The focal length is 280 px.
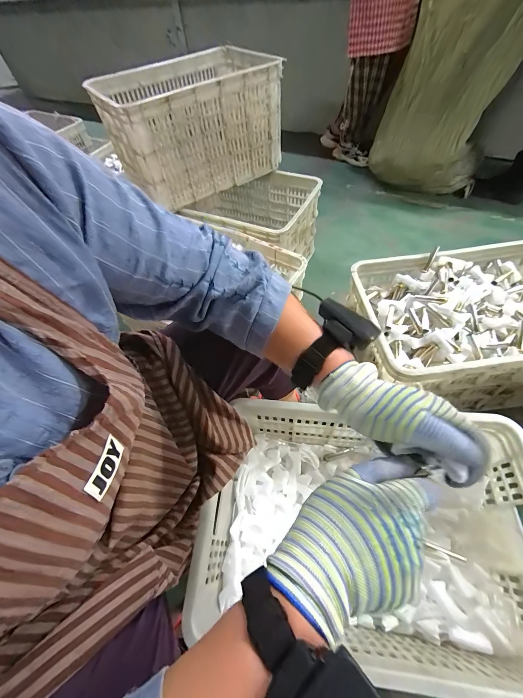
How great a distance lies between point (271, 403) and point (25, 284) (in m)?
0.419

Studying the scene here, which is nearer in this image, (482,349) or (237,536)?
(237,536)

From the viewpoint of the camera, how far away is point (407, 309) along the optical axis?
697mm

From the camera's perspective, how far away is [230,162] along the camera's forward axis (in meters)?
0.951

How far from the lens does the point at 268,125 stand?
937mm

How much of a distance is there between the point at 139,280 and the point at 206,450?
1.042ft

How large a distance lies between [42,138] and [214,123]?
0.837 metres

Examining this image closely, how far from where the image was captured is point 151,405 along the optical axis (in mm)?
393

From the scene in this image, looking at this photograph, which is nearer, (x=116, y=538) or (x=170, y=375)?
(x=116, y=538)

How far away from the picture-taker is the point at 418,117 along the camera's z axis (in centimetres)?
114.4

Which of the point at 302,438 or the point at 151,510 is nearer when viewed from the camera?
the point at 151,510

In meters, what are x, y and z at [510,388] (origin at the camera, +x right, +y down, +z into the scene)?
(0.597, 0.095, 0.682)

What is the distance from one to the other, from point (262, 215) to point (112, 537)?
1.211 m

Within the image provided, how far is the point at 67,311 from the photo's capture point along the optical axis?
224mm

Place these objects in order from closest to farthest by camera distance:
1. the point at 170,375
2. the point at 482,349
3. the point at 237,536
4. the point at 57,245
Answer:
the point at 57,245, the point at 170,375, the point at 237,536, the point at 482,349

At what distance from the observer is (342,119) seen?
149.5 centimetres

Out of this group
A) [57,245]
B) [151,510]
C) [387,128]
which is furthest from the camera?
[387,128]

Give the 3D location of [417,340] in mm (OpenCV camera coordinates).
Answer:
(362, -19, 660)

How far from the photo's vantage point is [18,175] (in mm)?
175

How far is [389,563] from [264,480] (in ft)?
1.456

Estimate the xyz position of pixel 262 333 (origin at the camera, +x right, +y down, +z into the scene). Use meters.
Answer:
(0.001, -0.018, 0.325)

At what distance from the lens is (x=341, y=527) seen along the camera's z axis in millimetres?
217

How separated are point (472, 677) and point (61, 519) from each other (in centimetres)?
50.8
